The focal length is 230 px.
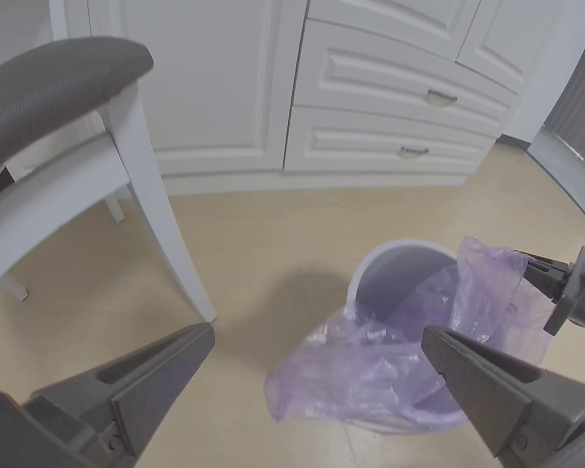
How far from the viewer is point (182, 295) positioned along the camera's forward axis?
0.451 meters

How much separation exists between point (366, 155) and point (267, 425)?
0.671 meters

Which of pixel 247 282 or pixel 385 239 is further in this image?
pixel 385 239

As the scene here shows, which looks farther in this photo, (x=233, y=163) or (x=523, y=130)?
(x=523, y=130)

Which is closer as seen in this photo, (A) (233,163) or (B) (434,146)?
(A) (233,163)

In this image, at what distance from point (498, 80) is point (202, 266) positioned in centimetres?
96.6

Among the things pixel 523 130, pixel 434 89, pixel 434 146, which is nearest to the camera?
pixel 434 89

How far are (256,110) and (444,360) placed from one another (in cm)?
51.7

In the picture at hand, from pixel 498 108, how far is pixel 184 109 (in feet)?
3.040

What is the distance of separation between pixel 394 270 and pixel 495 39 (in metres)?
0.678

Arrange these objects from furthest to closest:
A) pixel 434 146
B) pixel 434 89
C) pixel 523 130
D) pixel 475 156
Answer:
pixel 523 130 > pixel 475 156 > pixel 434 146 > pixel 434 89

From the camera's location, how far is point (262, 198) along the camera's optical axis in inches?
25.70

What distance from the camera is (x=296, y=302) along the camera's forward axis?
47.6cm

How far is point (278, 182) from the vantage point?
650mm

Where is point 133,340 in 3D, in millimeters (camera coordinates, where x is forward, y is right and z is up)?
(378, -305, -205)

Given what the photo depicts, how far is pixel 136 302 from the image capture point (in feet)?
1.392

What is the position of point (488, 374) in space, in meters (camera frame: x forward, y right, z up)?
(0.046, 0.055, -0.042)

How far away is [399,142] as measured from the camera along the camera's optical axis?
0.593 m

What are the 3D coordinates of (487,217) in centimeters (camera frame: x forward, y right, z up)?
(73.7, 78.1, 5.2)

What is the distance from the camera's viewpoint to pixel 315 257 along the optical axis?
551 millimetres

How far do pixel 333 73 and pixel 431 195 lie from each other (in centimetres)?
60.1

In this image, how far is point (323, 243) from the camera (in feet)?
1.900

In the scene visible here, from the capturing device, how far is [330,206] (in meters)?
0.665
